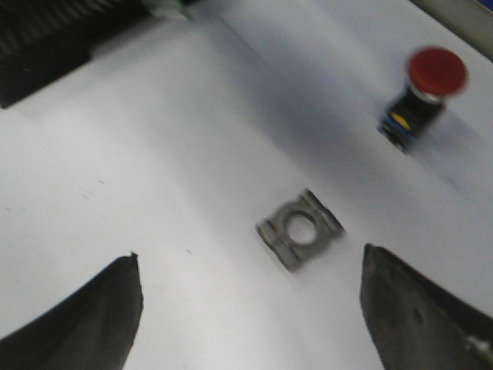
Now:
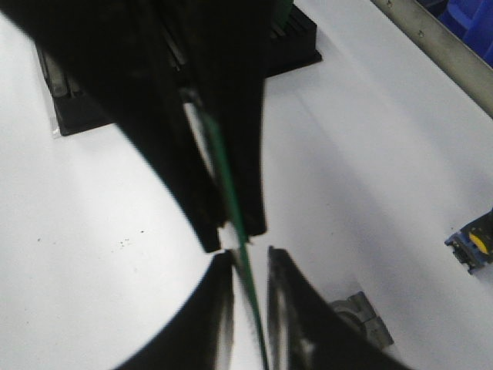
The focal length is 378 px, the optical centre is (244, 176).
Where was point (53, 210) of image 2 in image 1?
[13, 179]
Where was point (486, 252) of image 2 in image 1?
[409, 128]
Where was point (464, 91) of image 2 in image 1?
out of view
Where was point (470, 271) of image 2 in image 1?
[402, 150]
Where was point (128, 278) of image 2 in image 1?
[97, 224]
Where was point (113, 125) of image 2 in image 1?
[51, 89]
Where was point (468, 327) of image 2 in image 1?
[405, 197]
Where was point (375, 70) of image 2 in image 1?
out of view
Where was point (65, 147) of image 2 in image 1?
[9, 120]
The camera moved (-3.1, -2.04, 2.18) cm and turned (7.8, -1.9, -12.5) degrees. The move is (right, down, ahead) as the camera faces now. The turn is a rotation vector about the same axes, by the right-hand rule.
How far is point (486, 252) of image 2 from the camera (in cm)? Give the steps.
Same point in image 1: (409, 128)
Lens distortion: small
With the camera's turn undone = (409, 128) rotated by (-7.8, 1.9, 12.5) degrees = (425, 218)
Shift in x = 425 - 486 = -61 px
Pixels from centre = 425 - 244 = 181 px
Depth = (focal length * move right - pixels from centre * move ahead) / shift = (378 * (-3.1) - 181 * 2.18) / (-61) = (-1171.8 - 394.58) / (-61) = -1566.38 / (-61) = 25.7 cm
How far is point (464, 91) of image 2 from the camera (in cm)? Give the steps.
Same point in image 1: out of view, so can't triangulate
Estimated depth ~ 38.9 cm
